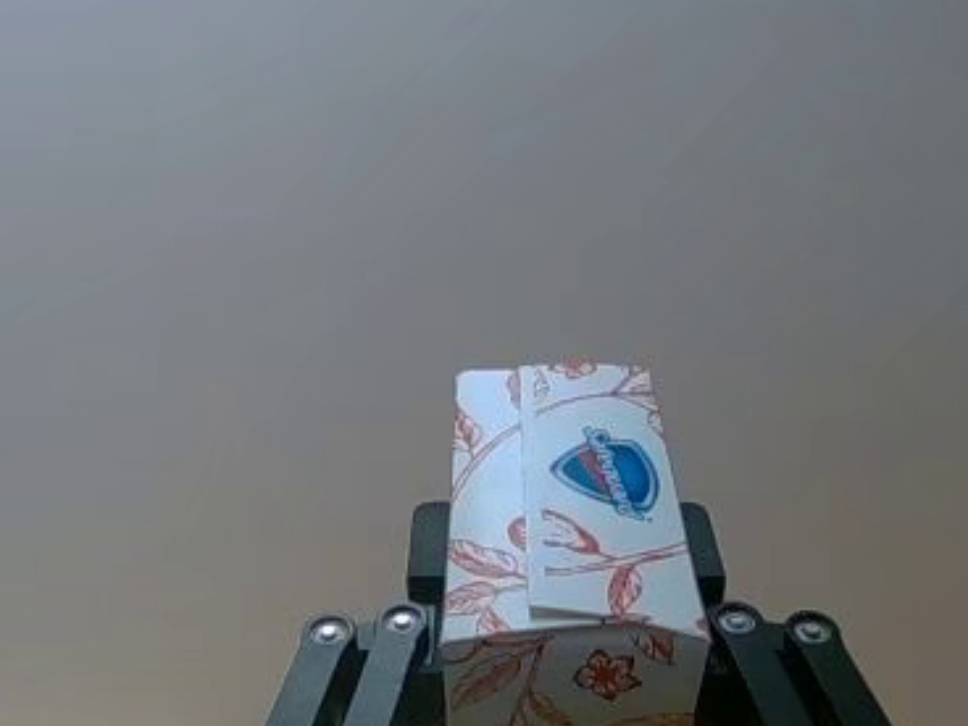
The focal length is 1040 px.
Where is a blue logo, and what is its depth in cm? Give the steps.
Position in the image: (614, 472)
Edges: (575, 449), (656, 494)
Size in pixels = √((656 - 575)² + (494 - 449)²) = 93 px
Actual size ≈ 1.4 cm
Distance from the camera = focal length · actual size / size in pixels = 1040 · 1.4 / 93 = 15.7 cm
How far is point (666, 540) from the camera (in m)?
0.149
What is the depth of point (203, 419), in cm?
46.3
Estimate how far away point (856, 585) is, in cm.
38.5
